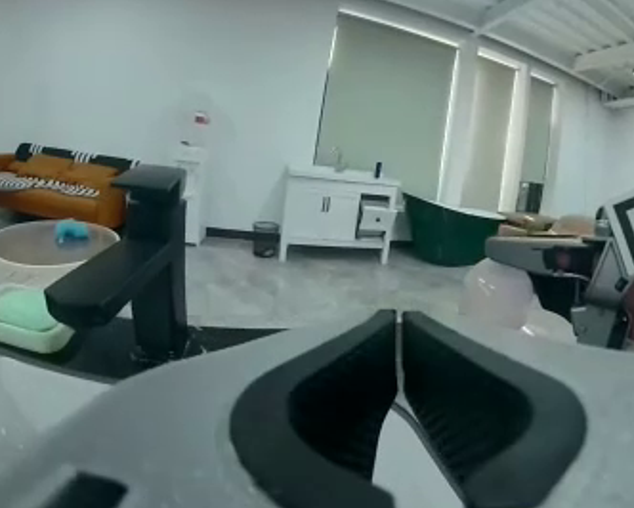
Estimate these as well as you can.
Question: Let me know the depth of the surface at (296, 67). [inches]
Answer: ~101.4 inches

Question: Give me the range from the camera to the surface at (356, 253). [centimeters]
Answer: ~300.5 centimeters

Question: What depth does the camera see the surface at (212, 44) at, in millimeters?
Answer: ~2416 millimeters

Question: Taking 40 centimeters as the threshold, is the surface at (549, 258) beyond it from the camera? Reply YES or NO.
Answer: NO

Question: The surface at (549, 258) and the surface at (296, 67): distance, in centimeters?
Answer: ~305.6 centimeters

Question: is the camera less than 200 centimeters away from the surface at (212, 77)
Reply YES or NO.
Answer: NO

